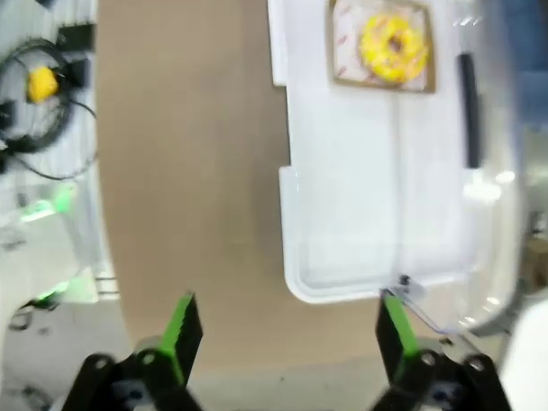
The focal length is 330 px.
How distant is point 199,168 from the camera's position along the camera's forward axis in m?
0.402

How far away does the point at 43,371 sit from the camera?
4.587 ft

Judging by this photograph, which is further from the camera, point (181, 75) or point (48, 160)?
point (48, 160)

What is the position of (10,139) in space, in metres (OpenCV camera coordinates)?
(-0.525, -0.136, 0.489)

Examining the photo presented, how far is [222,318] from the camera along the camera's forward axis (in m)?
0.438

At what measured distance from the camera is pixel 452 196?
42.8cm

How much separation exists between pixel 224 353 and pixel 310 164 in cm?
29.9

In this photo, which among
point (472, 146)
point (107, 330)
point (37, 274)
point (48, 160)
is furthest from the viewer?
point (107, 330)

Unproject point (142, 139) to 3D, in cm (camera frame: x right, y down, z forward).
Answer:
(-16.8, -8.6, 39.1)

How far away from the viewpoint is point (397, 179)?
0.418 meters

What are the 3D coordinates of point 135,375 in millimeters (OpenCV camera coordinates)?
(-43, 53, 86)

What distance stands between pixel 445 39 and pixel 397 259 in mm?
331

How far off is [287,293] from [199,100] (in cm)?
28.0

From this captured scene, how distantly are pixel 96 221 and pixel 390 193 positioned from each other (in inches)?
19.95

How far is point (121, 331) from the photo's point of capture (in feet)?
4.601

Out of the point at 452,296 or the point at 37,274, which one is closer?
the point at 37,274

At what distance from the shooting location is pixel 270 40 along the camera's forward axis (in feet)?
1.249

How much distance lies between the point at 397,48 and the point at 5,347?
2.319m

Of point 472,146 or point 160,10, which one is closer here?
point 472,146

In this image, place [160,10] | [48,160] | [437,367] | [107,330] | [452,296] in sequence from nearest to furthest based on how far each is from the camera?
1. [437,367]
2. [160,10]
3. [452,296]
4. [48,160]
5. [107,330]

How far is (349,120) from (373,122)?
3.4 centimetres

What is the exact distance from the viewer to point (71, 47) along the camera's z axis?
18.64 inches

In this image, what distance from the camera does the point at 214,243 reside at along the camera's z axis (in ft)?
1.377
